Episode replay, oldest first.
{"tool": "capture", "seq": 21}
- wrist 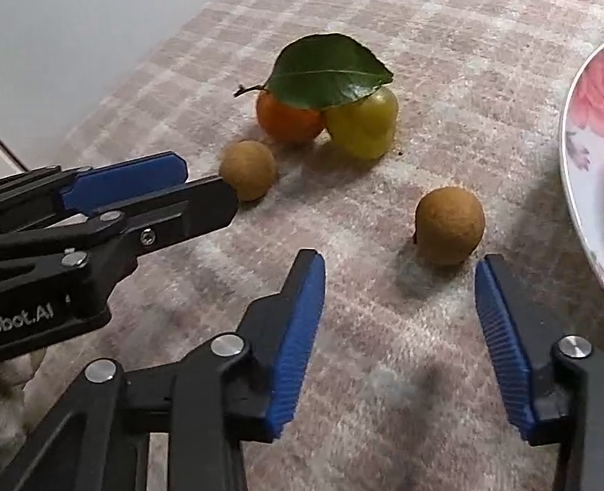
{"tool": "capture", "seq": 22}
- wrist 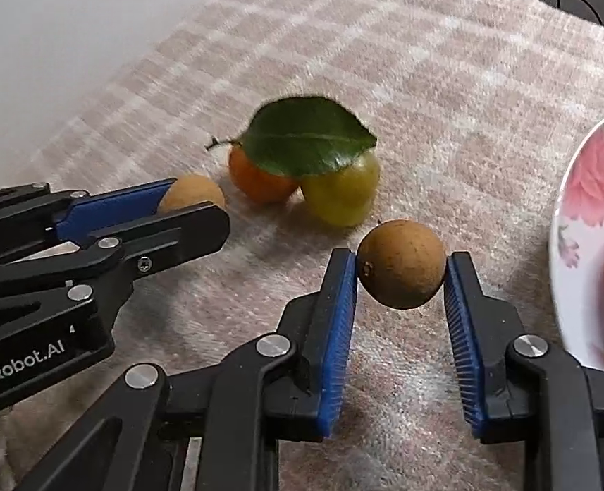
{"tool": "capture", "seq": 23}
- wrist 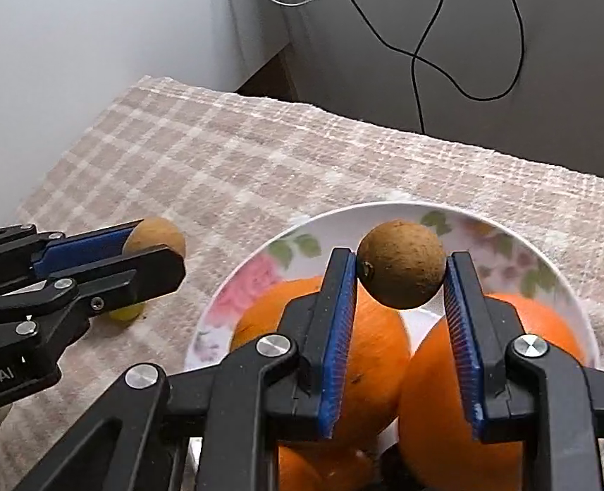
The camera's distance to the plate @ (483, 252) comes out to 19.1 cm.
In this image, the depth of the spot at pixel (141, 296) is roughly 15.5 cm.
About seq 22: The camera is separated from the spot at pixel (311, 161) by 16.3 cm.
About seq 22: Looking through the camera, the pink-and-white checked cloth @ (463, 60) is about 21.7 cm away.
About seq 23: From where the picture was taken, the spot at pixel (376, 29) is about 52.7 cm away.
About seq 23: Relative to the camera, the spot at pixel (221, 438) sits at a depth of 6.6 cm.
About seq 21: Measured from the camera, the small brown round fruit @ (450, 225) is 13.8 cm away.
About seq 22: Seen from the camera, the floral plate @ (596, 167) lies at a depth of 13.3 cm.
